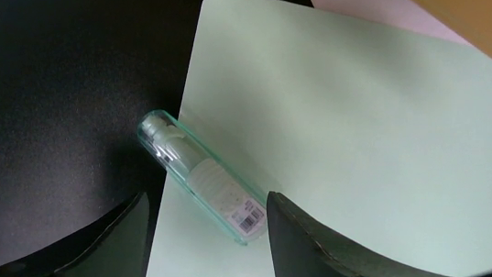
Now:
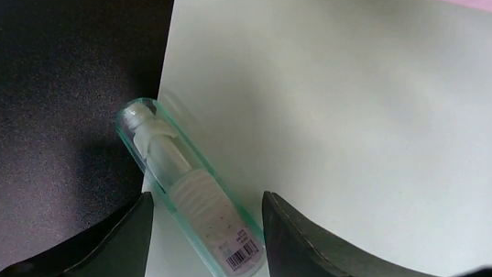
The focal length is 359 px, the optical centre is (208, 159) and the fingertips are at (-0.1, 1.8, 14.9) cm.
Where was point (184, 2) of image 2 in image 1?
[203, 32]
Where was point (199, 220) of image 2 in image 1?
[213, 198]
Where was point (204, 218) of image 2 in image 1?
[217, 196]
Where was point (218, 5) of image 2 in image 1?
[230, 33]
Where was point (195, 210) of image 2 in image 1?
[209, 190]
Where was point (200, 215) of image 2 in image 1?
[213, 194]
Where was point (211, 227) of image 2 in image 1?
[223, 202]
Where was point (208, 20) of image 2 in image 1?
[222, 45]
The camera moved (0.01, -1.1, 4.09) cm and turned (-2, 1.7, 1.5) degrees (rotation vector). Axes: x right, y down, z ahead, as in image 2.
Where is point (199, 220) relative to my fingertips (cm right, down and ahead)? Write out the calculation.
Match in image 1: (213, 198)
Lens distortion: small
Corrected for the turn = (213, 198) rotated by (2, -1.7, -1.5) degrees = (203, 185)
Shift in y = 185 − 220 = -35 px
Pixels from centre = 185 − 159 = 26 px
Depth = (focal length × move down − pixels from centre × move ahead) ÷ shift = (359 × (-1.1) − 26 × 4.09) ÷ (-35) = (-394.9 − 106.34) ÷ (-35) = -501.24 ÷ (-35) = 14.3 cm
Right of the camera = (x − centre x) × depth ÷ focal length = (199 − 208) × 14.3 ÷ 359 = -0.4 cm
Down from the camera = (y − centre y) × depth ÷ focal length = (220 − 159) × 14.3 ÷ 359 = 2.4 cm
From the fingertips = (right, down, depth) − fingertips = (-0.4, 2.4, 14.3) − (-0.1, 1.8, 14.9) = (-0.3, 0.6, -0.6) cm
Is that point where the fingertips would close? yes
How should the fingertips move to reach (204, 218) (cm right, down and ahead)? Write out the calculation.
Match in image 1: (217, 196)
Lens distortion: small
Corrected for the turn = (217, 196) rotated by (2, -1.7, -1.5) degrees = (207, 183)
Shift in y = 183 − 218 = -35 px
Pixels from centre = 183 − 159 = 24 px
Depth = (focal length × move down − pixels from centre × move ahead) ÷ shift = (359 × (-1.1) − 24 × 4.09) ÷ (-35) = (-394.9 − 98.16) ÷ (-35) = -493.06 ÷ (-35) = 14.1 cm
Right of the camera = (x − centre x) × depth ÷ focal length = (204 − 208) × 14.1 ÷ 359 = -0.2 cm
Down from the camera = (y − centre y) × depth ÷ focal length = (218 − 159) × 14.1 ÷ 359 = 2.3 cm
From the fingertips = (right, down, depth) − fingertips = (-0.2, 2.3, 14.1) − (-0.1, 1.8, 14.9) = (-0.1, 0.5, -0.8) cm
Is that point where the fingertips would close? yes
